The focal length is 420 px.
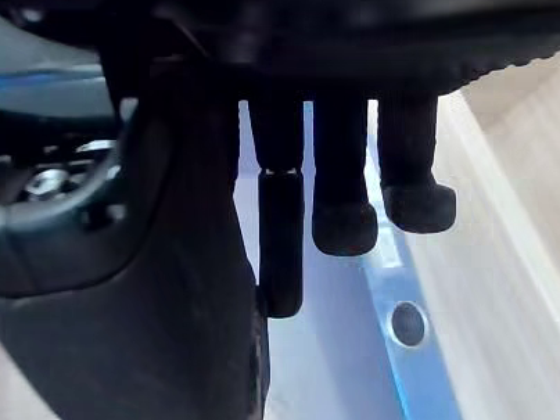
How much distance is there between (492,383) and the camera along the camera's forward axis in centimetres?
20.8

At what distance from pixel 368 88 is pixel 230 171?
0.031 m

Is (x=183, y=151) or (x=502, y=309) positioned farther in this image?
(x=502, y=309)

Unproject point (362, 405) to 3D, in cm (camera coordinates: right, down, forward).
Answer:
(4.4, 10.4, 22.3)

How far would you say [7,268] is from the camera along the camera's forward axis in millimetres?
43

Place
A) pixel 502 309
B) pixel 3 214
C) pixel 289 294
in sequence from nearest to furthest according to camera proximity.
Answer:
pixel 3 214, pixel 289 294, pixel 502 309

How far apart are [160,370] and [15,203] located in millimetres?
28

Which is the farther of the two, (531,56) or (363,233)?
(363,233)

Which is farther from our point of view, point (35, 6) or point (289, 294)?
point (289, 294)

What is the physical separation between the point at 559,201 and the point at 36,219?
56.7 cm

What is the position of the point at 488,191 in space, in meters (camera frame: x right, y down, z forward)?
(0.100, -0.009, 0.201)

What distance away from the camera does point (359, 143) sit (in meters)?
0.118

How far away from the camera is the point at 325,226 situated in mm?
124

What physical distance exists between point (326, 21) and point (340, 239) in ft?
0.275

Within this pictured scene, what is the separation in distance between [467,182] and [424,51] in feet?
0.561

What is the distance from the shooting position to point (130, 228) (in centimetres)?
4.6

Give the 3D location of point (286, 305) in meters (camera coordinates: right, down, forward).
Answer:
(0.002, 0.028, 0.124)

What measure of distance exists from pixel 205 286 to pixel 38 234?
25 mm

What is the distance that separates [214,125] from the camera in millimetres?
68

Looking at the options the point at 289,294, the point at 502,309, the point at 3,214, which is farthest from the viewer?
the point at 502,309

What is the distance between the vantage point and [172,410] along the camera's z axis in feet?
0.204

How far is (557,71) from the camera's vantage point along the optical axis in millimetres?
487

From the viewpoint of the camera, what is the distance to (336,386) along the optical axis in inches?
9.92
